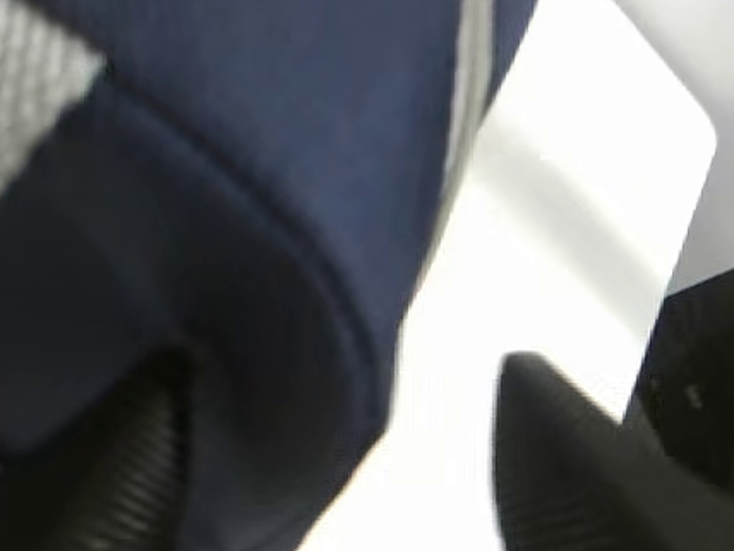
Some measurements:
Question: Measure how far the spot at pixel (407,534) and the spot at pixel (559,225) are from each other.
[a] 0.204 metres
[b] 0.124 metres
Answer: [a] 0.204 metres

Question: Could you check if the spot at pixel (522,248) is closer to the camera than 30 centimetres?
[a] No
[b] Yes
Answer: [a] No

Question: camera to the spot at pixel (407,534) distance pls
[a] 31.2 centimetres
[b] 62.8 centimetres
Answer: [a] 31.2 centimetres

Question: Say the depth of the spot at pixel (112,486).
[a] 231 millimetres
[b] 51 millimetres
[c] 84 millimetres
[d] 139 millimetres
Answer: [c] 84 millimetres

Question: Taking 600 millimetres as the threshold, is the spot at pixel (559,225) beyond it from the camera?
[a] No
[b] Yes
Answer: [a] No

